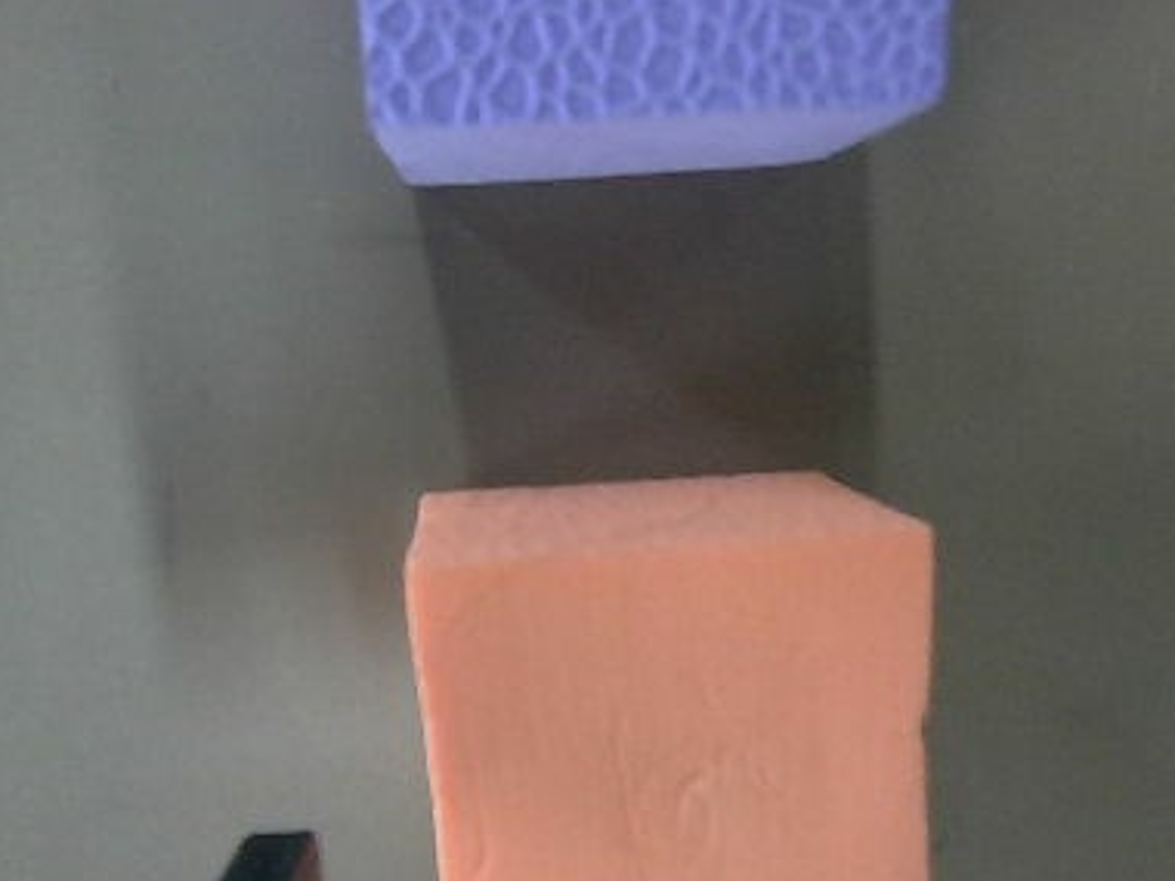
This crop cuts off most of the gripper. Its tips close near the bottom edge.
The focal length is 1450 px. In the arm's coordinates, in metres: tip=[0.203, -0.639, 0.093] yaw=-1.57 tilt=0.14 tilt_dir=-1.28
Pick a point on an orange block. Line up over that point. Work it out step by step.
Orange block: pixel (672, 675)
Going straight down, the gripper lands at: (752, 848)
Offset right in the image ≈ -0.009 m
Offset up in the image ≈ 0.021 m
Image right, in the arm's axes = (cos(yaw), sin(yaw)) = (cos(-1.57), sin(-1.57)) = (0.001, -1.000)
Image up, in the arm's axes = (-sin(yaw), cos(yaw)) = (1.000, 0.001)
Move = offset right · image right + offset up · image up = -0.009 · (0.001, -1.000) + 0.021 · (1.000, 0.001) = (0.021, 0.009) m
Goal = tip + move = (0.203, -0.639) + (0.021, 0.009) = (0.224, -0.630) m
Length of the move = √(0.021² + 0.009²) = 0.023 m
Lined up already (within 0.02 m)? 0.023 ≥ 0.02, so no
